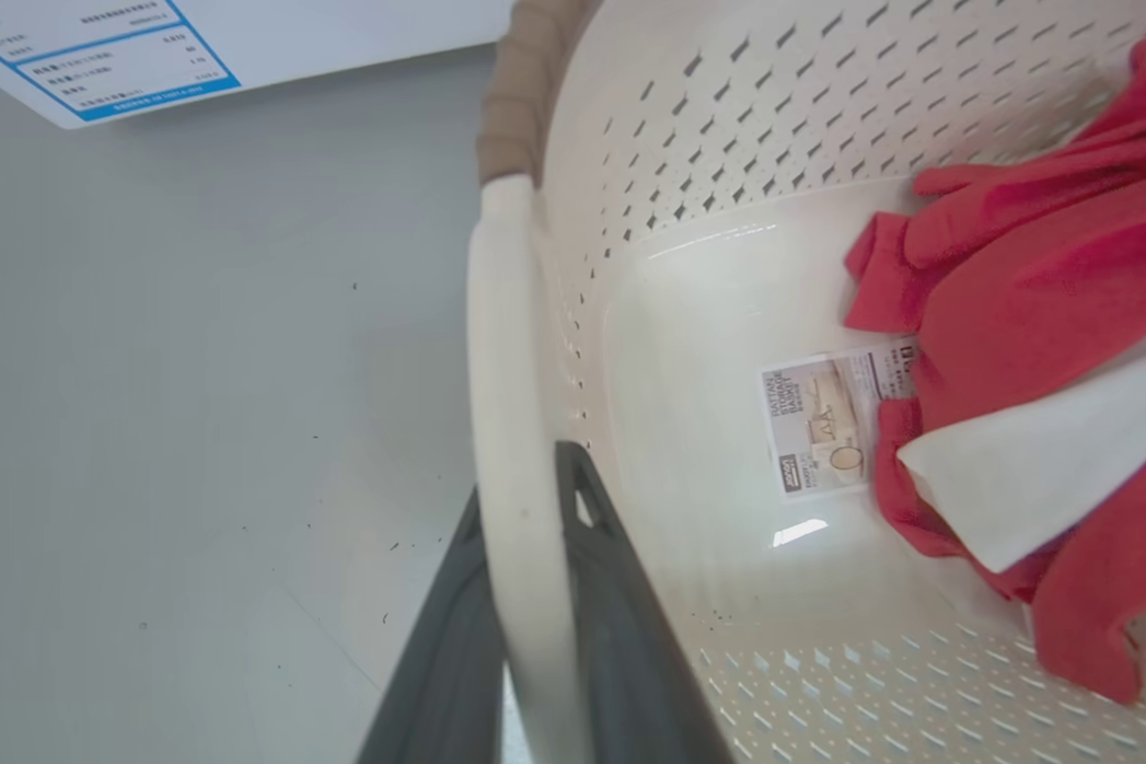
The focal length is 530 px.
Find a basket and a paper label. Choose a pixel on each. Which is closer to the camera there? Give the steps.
Basket: pixel (708, 127), depth ≈ 15.9 cm
Paper label: pixel (825, 390), depth ≈ 21.8 cm
Comparison: 15.9 < 21.8
Closer to the camera: basket
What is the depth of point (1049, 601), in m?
0.168
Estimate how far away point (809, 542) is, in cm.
21.7
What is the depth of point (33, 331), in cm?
22.4
